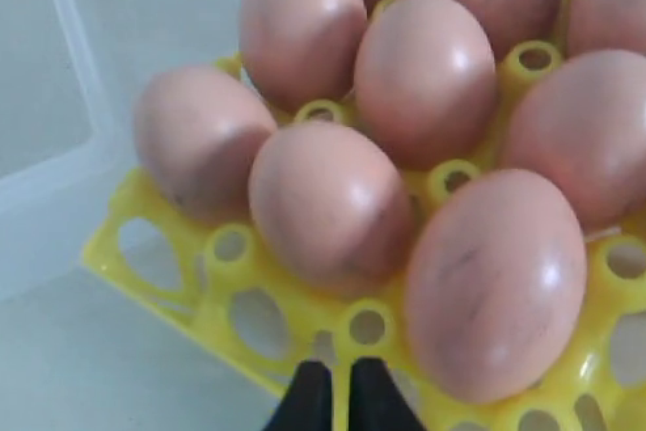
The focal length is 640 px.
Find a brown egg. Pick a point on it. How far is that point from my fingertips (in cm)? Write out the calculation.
Where the fingertips would meet: at (340, 403), depth ≈ 12.0 cm
Brown egg: at (426, 77), depth ≈ 17.6 cm
Ahead = object depth - fingertip depth = 17.6 - 12.0 = 5.6 cm
Right of the fingertips ≈ 2.3 cm
Down from the fingertips ≈ -7.4 cm
Distance = sqrt(ahead^2 + right^2 + down^2) = sqrt(5.6^2 + 2.3^2 + (-7.4)^2) = 9.6 cm
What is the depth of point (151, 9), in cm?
30.3
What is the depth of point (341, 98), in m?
0.205
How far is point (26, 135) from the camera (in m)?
0.278
